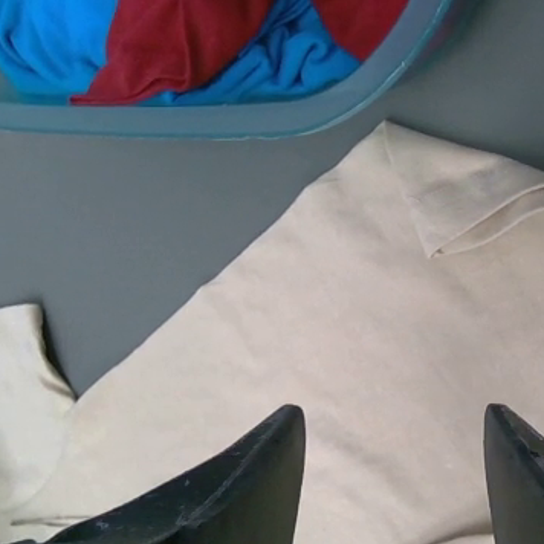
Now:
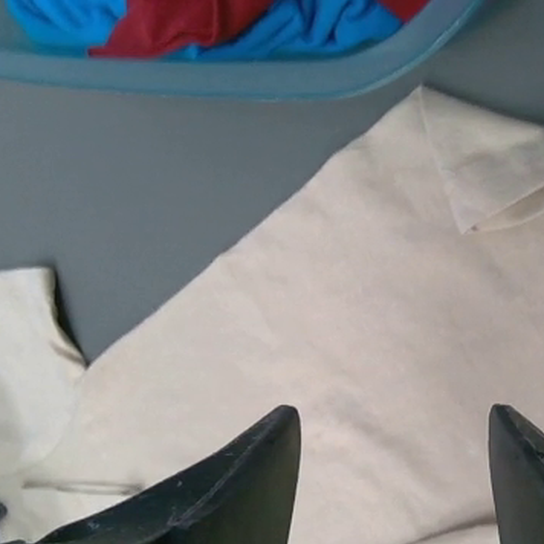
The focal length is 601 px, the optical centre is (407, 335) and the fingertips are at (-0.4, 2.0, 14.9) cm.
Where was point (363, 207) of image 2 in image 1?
[336, 236]
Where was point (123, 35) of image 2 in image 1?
[102, 84]
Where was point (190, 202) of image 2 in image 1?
[172, 237]
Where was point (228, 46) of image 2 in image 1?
[201, 91]
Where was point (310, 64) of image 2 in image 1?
[279, 105]
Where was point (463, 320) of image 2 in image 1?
[435, 339]
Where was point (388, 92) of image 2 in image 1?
[353, 128]
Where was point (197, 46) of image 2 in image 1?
[172, 92]
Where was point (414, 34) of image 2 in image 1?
[371, 72]
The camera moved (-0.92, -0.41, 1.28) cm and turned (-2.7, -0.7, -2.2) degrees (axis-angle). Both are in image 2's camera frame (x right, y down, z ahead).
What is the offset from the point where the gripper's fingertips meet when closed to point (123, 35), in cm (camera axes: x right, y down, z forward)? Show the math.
In image 1: (102, 84)
Lens distortion: small
Corrected for the turn = (102, 84) rotated by (2.7, 0.7, 2.2) degrees = (115, 40)
Shift in x = 115 - 123 = -8 px, too small to triangulate
Depth: about 24.8 cm
Right of the camera: about -11.9 cm
Down from the camera: about -12.5 cm
From the fingertips = (right, down, depth) - fingertips = (-11.9, -12.5, 24.8) - (-0.4, 2.0, 14.9) = (-11.5, -14.5, 9.9) cm
Between the fingers? no
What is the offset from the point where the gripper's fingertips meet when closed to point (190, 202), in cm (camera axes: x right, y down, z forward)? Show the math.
In image 1: (172, 237)
Lens distortion: small
Corrected for the turn = (172, 237) rotated by (2.7, 0.7, 2.2) degrees = (183, 199)
Shift in x = 183 - 190 = -7 px, too small to triangulate
Depth: about 34.6 cm
Right of the camera = (x - centre x) * depth / focal length = (190 - 407) * 34.6 / 601 = -12.5 cm
Down from the camera = (y - centre y) * depth / focal length = (202 - 335) * 34.6 / 601 = -7.7 cm
From the fingertips = (right, down, depth) - fingertips = (-12.5, -7.7, 34.6) - (-0.4, 2.0, 14.9) = (-12.1, -9.7, 19.7) cm
Between the fingers? no
